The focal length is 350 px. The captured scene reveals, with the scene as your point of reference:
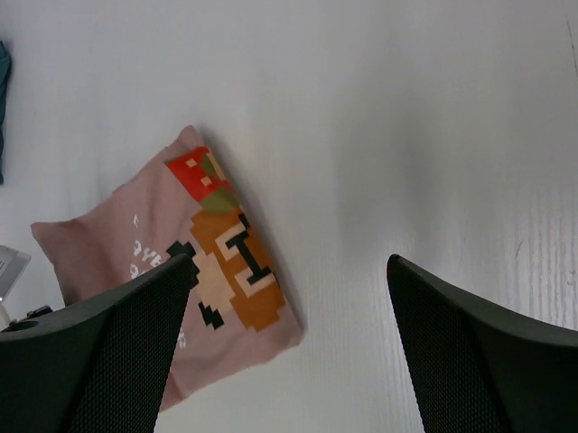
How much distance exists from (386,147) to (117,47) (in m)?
0.314

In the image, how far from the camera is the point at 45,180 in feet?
1.445

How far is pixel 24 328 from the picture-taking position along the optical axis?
2.82 inches

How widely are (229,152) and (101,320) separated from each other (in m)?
0.219

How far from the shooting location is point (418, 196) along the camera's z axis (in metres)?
0.223

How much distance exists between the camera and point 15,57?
0.459 metres

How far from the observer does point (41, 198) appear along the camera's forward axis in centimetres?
44.5

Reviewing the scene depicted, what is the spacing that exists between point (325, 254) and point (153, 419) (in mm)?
156

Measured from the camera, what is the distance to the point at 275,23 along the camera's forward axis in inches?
10.57

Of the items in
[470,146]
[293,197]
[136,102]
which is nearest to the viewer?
[470,146]

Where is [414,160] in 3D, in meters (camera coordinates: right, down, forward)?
(0.079, -0.034, 0.223)

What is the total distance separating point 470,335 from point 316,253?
17.0cm

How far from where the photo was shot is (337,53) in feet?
0.796

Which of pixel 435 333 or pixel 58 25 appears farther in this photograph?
pixel 58 25

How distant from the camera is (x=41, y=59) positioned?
1.435 ft

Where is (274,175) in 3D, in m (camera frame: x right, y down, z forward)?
(-0.012, -0.029, 0.262)

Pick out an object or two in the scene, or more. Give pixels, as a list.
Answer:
- pink t-shirt (163, 244)

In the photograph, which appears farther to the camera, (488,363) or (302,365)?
(302,365)
